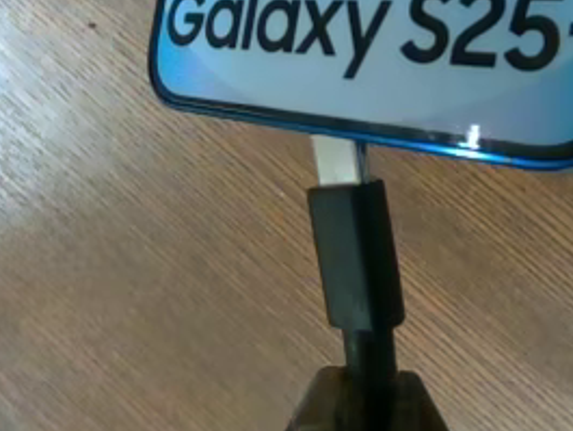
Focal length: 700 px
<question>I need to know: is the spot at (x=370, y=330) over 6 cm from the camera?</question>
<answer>yes</answer>
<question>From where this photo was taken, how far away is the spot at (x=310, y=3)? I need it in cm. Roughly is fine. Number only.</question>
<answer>8</answer>
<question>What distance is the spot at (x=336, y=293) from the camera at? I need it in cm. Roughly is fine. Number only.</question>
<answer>9</answer>
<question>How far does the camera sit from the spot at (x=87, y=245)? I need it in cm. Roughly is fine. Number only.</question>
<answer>26</answer>
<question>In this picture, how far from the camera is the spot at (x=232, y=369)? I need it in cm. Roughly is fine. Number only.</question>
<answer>25</answer>
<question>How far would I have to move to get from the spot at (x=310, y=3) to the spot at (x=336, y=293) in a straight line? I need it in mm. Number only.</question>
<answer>37</answer>
